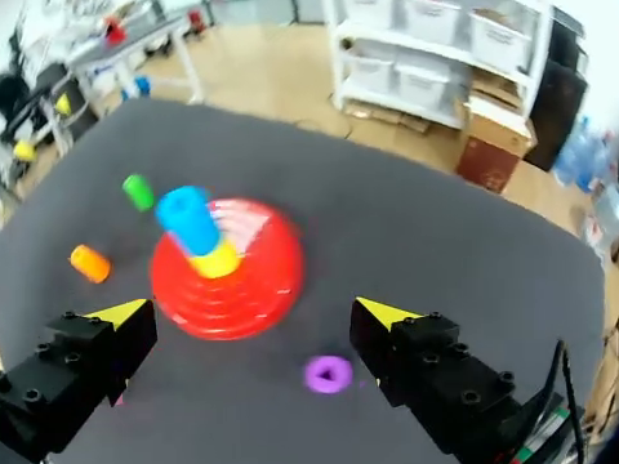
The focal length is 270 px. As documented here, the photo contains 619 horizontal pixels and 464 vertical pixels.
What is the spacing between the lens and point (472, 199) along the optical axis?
1.093ft

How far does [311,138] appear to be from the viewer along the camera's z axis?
411mm

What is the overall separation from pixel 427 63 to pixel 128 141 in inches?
62.49

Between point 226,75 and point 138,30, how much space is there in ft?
3.21

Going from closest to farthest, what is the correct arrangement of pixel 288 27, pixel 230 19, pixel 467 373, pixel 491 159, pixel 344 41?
pixel 467 373
pixel 491 159
pixel 344 41
pixel 288 27
pixel 230 19

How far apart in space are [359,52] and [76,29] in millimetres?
1878

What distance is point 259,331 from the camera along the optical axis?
0.863 feet

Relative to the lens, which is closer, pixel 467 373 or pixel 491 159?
pixel 467 373

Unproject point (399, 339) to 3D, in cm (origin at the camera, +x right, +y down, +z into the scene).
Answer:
(2.9, 3.4, 7.9)

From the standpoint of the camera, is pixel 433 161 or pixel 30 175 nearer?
pixel 433 161

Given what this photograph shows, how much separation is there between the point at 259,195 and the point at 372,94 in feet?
4.84

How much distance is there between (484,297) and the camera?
265 mm

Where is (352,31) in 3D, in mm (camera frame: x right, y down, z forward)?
(282, -1054, 1164)

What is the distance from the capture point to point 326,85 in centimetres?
189.2

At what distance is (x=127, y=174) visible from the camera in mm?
407

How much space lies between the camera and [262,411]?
0.726 feet

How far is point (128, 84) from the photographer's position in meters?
1.35

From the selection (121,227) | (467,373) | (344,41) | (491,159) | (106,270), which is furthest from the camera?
(344,41)

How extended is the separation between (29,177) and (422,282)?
11.830 feet

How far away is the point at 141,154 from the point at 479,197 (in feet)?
1.91

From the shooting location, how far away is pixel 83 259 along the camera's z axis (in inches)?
10.20

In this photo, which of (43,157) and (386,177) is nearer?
(386,177)

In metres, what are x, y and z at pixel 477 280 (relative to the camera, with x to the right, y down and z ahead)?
(0.202, 0.060, 0.276)
